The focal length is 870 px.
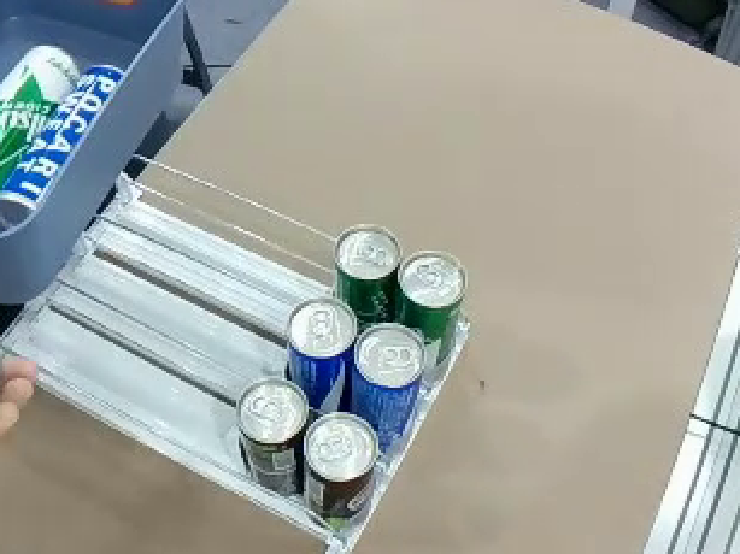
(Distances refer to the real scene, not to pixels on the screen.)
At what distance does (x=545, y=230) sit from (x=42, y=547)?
561 mm

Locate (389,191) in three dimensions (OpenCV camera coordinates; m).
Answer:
(0.020, -0.087, 0.878)

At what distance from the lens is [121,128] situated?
0.601 metres

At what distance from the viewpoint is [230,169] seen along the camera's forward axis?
886 millimetres

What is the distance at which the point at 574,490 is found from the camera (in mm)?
713

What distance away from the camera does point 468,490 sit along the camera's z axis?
709 millimetres

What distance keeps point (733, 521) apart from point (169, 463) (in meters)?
0.581

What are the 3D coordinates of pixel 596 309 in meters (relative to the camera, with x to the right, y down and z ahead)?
(0.218, 0.029, 0.815)

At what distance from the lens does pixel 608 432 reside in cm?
74.4

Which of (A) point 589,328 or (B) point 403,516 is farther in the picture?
(A) point 589,328

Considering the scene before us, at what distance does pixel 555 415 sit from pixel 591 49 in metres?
0.499

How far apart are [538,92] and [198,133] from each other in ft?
1.263

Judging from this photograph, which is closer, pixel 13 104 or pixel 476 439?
pixel 13 104

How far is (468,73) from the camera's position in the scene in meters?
0.984

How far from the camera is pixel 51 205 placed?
529 millimetres

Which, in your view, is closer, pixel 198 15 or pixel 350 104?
pixel 350 104

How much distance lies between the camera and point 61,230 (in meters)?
0.557
